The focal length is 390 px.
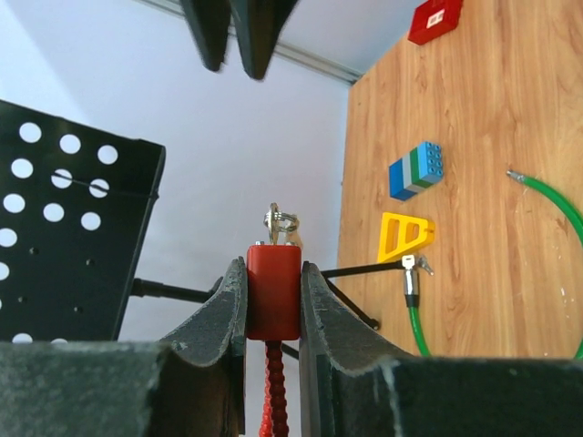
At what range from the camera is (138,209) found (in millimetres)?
488

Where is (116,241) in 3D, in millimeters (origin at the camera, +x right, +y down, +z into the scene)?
(-221, 29, 490)

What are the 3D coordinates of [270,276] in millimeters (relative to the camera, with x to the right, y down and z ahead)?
(-7, 18, 124)

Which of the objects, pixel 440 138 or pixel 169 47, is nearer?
pixel 440 138

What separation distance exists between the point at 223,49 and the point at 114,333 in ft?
1.401

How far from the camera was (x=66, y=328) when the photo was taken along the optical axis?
0.494 metres

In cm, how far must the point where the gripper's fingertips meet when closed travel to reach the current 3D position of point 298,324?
3.1

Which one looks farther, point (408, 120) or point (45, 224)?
point (408, 120)

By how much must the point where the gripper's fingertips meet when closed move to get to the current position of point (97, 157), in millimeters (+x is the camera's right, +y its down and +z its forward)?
(-230, -92, 320)

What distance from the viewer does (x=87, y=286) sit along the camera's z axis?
1.615 ft

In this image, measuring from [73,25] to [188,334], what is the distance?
0.948 meters

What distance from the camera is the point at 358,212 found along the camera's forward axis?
0.856m

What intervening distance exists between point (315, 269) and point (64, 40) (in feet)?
2.937

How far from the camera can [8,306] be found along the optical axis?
47.0cm

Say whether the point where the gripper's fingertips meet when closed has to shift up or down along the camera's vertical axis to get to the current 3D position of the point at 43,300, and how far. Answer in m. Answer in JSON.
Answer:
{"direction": "down", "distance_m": 0.084}

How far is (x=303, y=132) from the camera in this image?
0.972 m

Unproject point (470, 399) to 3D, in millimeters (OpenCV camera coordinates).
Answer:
(15, 15, 33)

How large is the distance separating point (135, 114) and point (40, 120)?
1.269 ft

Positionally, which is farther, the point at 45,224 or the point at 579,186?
the point at 45,224

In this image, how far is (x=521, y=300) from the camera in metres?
0.467

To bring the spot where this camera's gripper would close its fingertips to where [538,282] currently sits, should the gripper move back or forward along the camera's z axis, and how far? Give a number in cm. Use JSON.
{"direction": "forward", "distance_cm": 30.3}

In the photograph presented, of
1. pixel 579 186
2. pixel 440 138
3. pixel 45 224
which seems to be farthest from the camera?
pixel 440 138

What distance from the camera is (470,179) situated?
0.585 meters

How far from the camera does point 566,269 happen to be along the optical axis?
1.408 feet

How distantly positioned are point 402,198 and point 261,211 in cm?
31.3

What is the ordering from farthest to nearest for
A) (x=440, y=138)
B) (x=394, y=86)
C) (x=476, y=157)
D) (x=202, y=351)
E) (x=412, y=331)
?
(x=394, y=86) > (x=440, y=138) > (x=412, y=331) > (x=476, y=157) > (x=202, y=351)

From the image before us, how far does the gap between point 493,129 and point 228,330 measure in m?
0.587
